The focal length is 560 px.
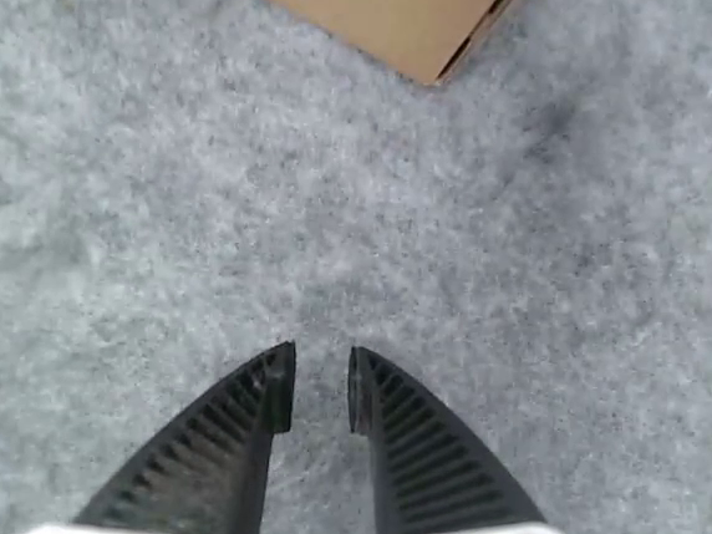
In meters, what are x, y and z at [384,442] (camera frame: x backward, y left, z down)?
(-0.100, -0.005, 0.031)

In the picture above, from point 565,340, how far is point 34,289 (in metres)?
0.132

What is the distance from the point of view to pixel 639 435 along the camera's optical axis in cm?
14.7

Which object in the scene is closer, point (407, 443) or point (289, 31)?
point (407, 443)

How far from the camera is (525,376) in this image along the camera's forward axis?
0.473 feet

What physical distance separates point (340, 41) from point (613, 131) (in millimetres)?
77

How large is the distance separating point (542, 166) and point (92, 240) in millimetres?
115

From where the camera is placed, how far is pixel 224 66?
142 mm

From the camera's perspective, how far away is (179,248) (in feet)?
0.451

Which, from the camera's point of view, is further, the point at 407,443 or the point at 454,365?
the point at 454,365

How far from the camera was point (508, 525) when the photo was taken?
0.263ft

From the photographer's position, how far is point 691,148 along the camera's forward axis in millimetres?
155

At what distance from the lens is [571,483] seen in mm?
144

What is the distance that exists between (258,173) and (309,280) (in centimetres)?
3.0

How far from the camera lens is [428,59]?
0.134 meters

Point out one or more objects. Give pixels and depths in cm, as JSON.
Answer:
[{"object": "cardboard box", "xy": [374, 13], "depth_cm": 12.8}]

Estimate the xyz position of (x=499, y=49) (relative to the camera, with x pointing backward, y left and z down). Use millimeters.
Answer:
(-150, -38, -58)
